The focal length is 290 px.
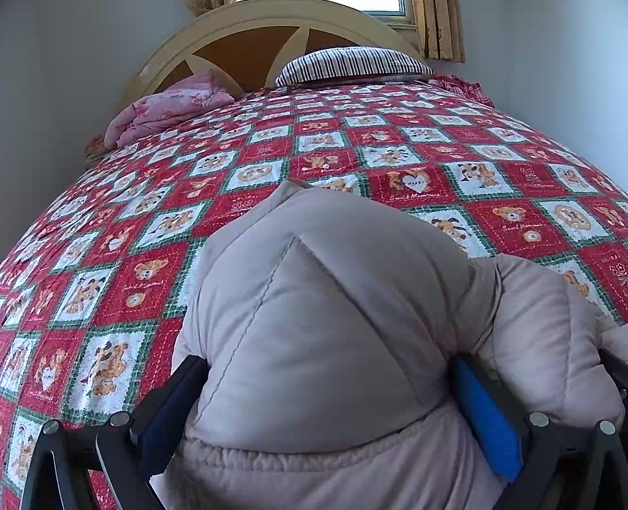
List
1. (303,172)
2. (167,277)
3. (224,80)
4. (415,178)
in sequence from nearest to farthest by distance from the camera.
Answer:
1. (167,277)
2. (415,178)
3. (303,172)
4. (224,80)

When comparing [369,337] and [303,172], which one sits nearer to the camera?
[369,337]

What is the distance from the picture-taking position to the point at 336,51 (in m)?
0.940

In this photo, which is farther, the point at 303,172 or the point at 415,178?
the point at 303,172

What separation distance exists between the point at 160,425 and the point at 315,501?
0.049 m

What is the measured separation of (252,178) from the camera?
34.5 cm

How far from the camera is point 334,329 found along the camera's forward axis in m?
0.080

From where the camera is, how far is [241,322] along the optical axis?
86 mm

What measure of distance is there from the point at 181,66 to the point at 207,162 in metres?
1.184

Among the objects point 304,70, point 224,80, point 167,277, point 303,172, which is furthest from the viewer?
point 224,80

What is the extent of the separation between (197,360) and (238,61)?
58.47 inches

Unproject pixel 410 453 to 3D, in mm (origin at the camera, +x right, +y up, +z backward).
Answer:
(28, -59, -67)

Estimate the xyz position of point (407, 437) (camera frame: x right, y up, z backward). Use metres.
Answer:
(0.028, -0.056, -0.072)

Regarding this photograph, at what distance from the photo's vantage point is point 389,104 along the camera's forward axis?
0.620 m

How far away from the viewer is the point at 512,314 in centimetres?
9.4

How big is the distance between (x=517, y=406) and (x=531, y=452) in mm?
20

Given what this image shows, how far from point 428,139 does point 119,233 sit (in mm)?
449

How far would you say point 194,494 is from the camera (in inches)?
2.30

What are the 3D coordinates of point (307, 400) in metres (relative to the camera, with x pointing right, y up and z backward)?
(-0.002, -0.039, -0.071)

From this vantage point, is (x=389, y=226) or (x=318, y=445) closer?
(x=318, y=445)

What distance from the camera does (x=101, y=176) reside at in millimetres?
619

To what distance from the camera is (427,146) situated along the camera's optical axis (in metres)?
0.364

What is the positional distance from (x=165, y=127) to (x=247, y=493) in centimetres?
114.1
